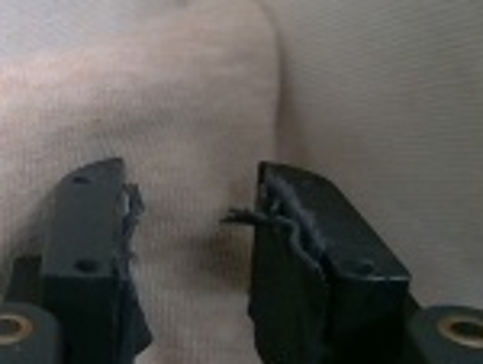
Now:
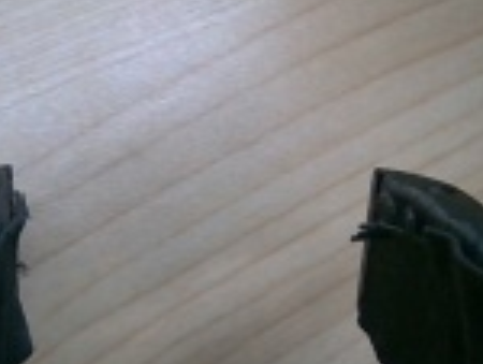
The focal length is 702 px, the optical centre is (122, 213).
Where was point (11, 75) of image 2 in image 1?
out of view
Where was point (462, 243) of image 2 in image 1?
on the gripper
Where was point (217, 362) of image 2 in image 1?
out of view
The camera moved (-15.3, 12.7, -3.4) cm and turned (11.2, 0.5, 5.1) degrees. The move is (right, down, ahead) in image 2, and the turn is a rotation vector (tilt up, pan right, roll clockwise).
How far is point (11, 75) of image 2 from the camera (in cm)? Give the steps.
In image 1: out of view, so can't triangulate
Depth ≈ 11.9 cm
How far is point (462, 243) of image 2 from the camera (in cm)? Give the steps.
In image 1: it moves with the camera, so can't triangulate
Depth ≈ 8.0 cm
